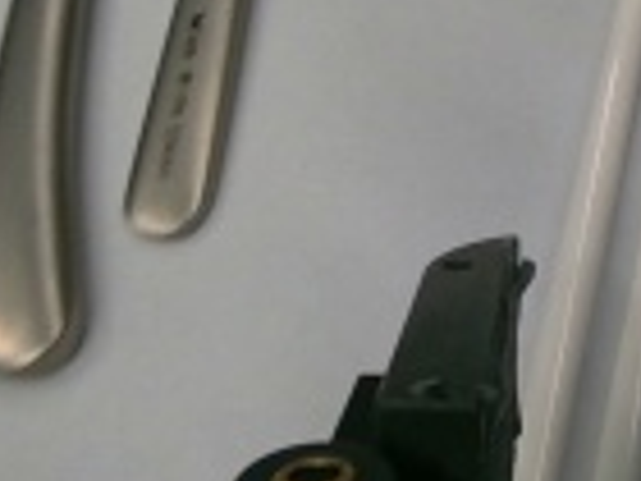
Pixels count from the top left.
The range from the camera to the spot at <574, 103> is 15.0 cm.
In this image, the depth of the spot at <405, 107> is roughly 15.8 cm.
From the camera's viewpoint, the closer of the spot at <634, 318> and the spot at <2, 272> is the spot at <634, 318>.
